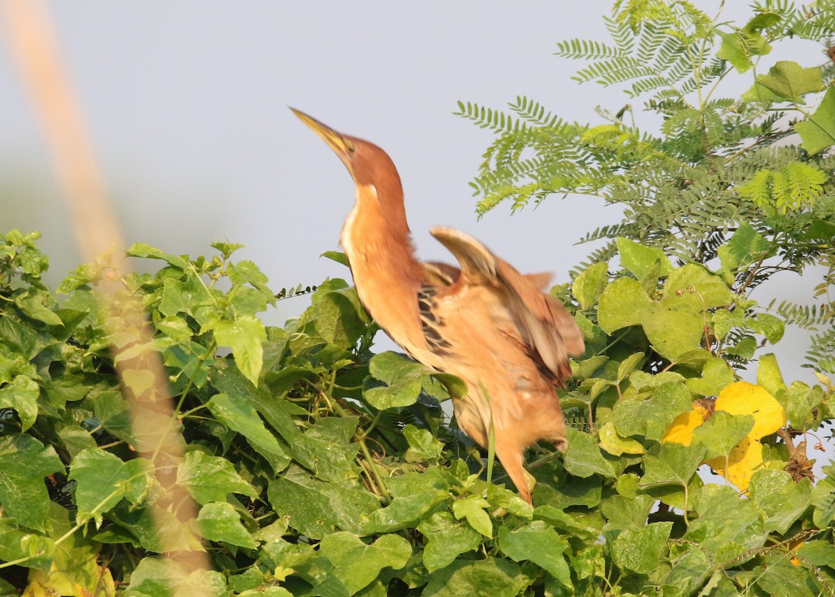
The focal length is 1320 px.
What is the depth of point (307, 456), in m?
0.942
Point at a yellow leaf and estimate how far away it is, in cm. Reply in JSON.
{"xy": [752, 407], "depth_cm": 106.8}
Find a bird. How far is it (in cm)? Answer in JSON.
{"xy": [458, 312], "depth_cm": 101.0}
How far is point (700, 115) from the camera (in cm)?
131.4
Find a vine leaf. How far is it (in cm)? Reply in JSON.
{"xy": [785, 83], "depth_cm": 123.3}
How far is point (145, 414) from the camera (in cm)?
90.9
